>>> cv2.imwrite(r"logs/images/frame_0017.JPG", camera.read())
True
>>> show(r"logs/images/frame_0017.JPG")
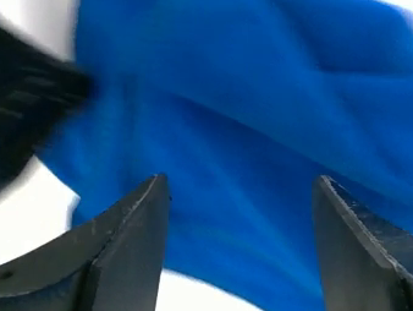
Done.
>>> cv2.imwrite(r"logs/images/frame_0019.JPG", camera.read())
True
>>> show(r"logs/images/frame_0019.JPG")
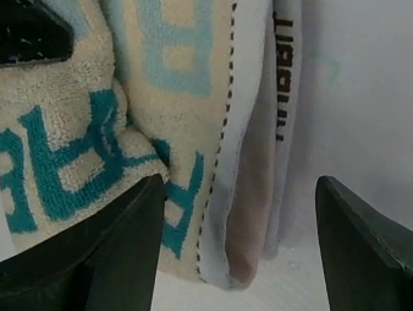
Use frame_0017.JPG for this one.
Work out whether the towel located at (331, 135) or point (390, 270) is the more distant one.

the towel located at (331, 135)

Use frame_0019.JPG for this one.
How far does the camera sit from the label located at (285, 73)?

168 mm

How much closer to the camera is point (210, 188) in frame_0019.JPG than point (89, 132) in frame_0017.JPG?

78 mm

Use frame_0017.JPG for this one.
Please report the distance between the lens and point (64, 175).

268 mm

